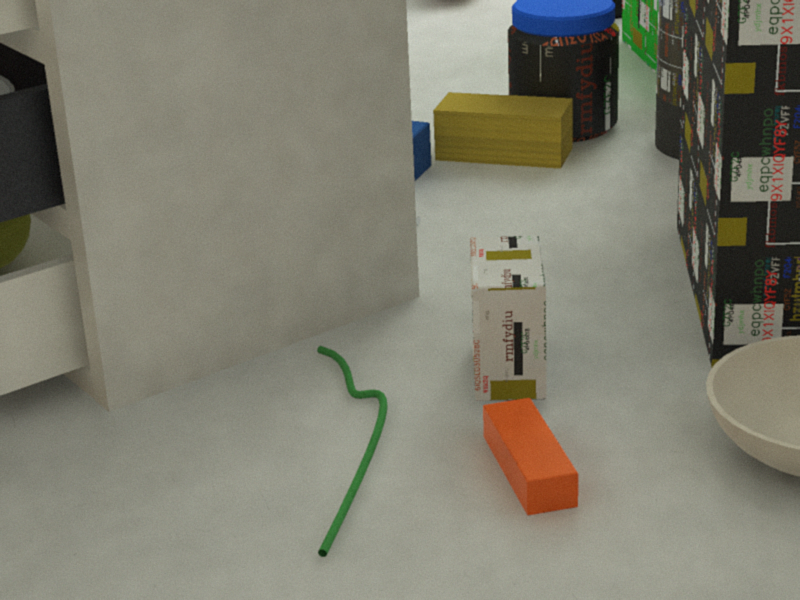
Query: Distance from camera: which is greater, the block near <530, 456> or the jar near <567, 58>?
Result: The jar
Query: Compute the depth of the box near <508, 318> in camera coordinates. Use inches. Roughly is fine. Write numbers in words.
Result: Thirty-two inches
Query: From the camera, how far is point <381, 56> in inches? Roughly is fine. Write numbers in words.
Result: Thirty-four inches
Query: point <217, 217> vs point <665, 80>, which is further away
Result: Point <665, 80>
